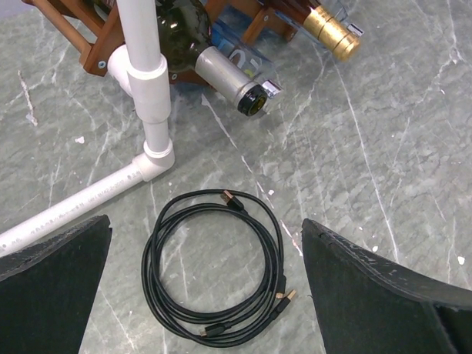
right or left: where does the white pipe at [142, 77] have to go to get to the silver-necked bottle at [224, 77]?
Right
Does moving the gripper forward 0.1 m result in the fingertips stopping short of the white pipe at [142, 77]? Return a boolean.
True
